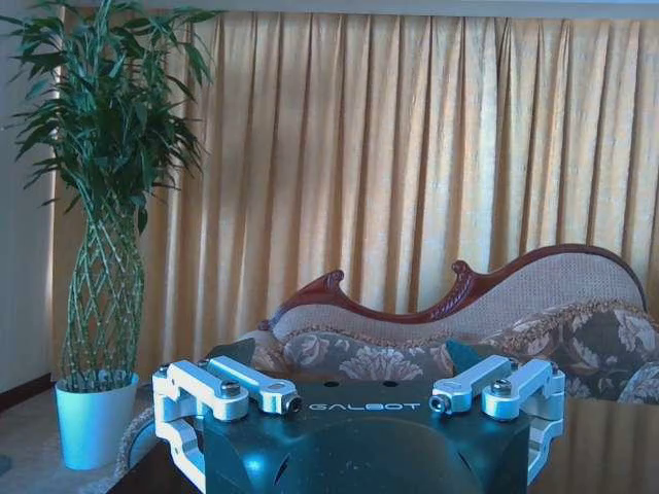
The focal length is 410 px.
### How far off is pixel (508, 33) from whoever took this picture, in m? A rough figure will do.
2.30 m

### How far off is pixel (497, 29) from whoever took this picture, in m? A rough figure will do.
2.30 m

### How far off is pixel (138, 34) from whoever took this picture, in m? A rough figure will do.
1.96 m

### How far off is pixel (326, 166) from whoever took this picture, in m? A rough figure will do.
2.40 m

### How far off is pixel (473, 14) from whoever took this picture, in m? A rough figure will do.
2.27 m

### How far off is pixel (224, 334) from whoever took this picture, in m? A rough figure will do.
2.49 m

